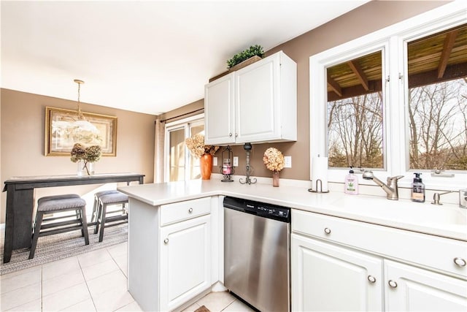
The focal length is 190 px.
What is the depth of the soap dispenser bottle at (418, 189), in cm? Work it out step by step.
Edge pixels: (418, 172), (418, 202)
True span ≈ 18.6 cm
Span in pixels = 202 - 172 = 30 px
Distance = focal length * true span / span in pixels = 190 * 18.6 / 30 = 117.8 cm
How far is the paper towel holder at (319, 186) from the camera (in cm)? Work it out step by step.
Edge pixels: (307, 190), (329, 190)
True span ≈ 17.2 cm
Span in pixels = 329 - 307 = 22 px
Distance = focal length * true span / span in pixels = 190 * 17.2 / 22 = 148.5 cm
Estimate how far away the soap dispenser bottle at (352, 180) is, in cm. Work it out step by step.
Edge pixels: (351, 166), (351, 194)
True span ≈ 21.2 cm
Span in pixels = 194 - 166 = 28 px
Distance = focal length * true span / span in pixels = 190 * 21.2 / 28 = 143.9 cm
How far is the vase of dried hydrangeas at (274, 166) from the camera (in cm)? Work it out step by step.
Edge pixels: (273, 147), (273, 186)
True span ≈ 38.2 cm
Span in pixels = 186 - 147 = 39 px
Distance = focal length * true span / span in pixels = 190 * 38.2 / 39 = 186.1 cm
